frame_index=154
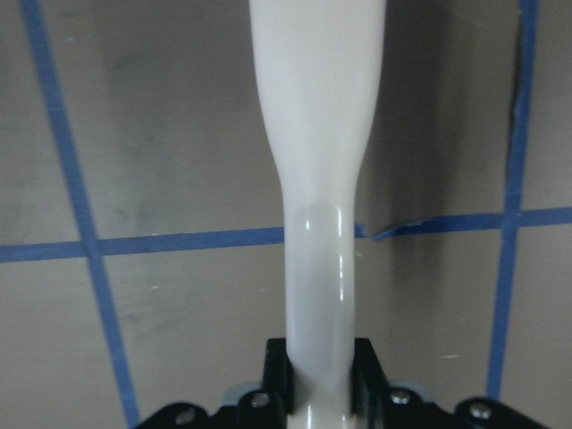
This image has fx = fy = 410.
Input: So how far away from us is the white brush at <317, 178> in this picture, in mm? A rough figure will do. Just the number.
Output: 132
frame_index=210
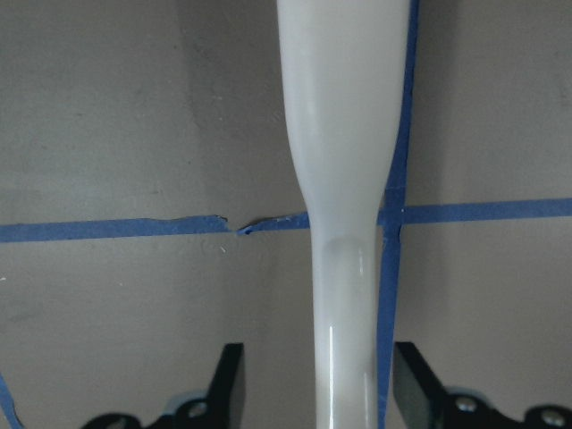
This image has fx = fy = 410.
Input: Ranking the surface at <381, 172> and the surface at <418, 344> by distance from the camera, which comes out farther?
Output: surface at <418, 344>
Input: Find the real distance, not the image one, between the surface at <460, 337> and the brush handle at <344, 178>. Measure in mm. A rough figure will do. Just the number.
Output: 158
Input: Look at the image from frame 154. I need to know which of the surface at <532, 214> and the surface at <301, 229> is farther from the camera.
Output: surface at <532, 214>
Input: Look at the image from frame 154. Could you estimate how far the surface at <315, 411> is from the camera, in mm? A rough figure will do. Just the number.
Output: 140
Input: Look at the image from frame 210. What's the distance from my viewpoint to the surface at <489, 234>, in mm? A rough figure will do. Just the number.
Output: 214
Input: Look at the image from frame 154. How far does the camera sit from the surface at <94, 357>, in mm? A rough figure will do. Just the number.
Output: 265
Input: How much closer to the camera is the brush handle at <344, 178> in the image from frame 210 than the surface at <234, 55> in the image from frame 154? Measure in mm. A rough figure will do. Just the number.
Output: 74
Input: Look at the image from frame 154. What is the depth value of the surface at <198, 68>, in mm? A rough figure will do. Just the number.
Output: 214
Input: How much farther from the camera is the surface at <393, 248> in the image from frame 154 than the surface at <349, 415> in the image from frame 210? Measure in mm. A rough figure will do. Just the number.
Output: 94
